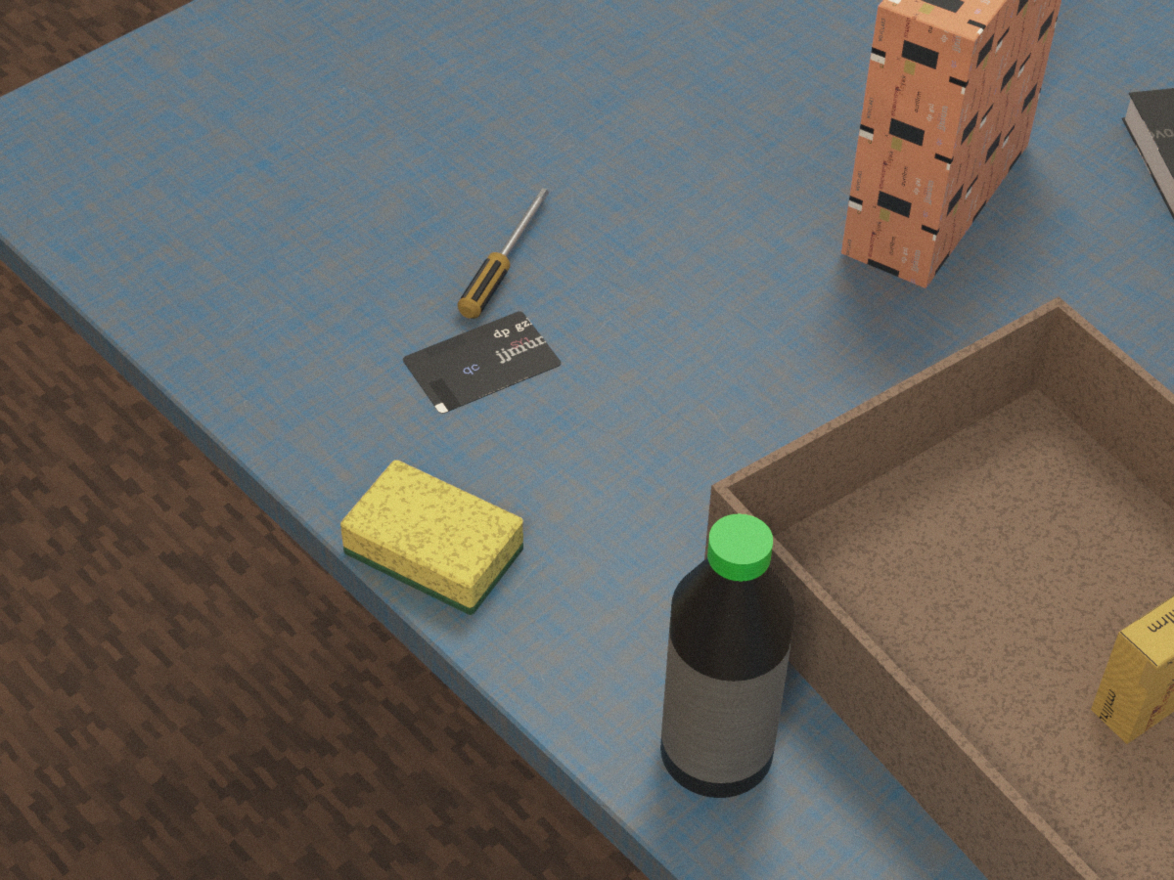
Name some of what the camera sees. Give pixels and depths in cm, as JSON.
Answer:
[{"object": "screwdriver", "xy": [496, 266], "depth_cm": 131.3}, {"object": "sponge", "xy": [432, 536], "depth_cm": 115.2}]

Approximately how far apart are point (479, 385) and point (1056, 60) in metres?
0.522

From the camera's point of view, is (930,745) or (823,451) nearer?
(930,745)

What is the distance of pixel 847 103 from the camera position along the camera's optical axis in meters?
1.449

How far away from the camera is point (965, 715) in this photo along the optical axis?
110.9cm

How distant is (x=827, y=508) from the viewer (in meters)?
1.202

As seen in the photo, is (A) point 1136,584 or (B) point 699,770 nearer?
(B) point 699,770

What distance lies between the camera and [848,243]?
1338mm

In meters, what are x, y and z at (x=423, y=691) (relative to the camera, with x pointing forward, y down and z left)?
(2.071, 0.255, 0.166)

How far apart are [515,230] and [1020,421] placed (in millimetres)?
350

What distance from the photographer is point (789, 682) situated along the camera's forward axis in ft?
3.691

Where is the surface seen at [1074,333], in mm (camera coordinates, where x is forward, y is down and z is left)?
(1212, -63, -289)

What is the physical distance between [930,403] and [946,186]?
15.1cm

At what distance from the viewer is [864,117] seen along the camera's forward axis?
125.9 cm

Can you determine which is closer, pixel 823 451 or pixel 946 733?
pixel 946 733

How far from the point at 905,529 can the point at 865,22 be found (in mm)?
481

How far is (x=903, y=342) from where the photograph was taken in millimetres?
1296

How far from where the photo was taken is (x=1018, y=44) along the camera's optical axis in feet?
4.182
